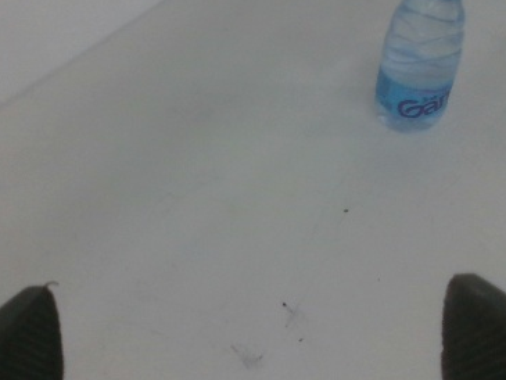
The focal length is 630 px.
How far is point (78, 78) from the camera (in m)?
0.678
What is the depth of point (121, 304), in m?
0.497
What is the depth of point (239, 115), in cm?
62.3
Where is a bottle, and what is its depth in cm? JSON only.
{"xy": [426, 32], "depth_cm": 49.1}
